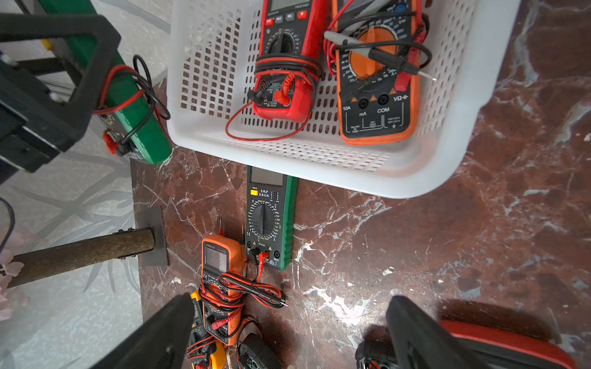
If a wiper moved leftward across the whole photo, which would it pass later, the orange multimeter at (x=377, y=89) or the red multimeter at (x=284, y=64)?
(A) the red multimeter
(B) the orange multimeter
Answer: (A)
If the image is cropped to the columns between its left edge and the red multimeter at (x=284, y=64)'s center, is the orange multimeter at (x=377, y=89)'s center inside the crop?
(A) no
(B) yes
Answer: (A)
